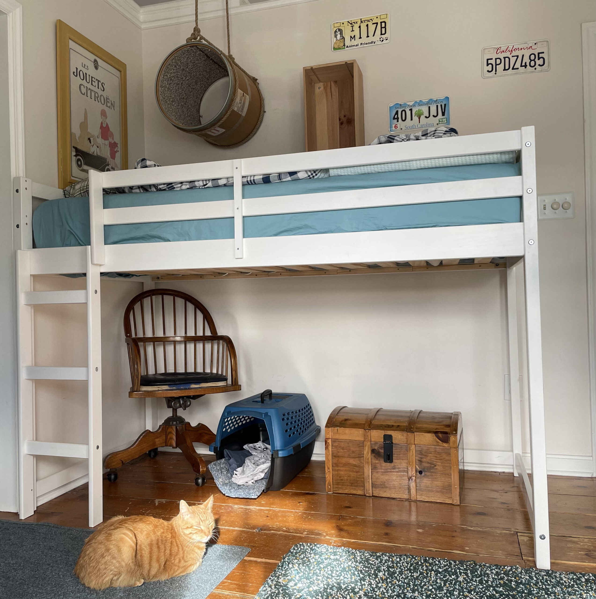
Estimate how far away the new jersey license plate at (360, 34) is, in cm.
270.5
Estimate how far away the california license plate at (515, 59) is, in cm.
247.7
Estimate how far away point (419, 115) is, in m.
2.62
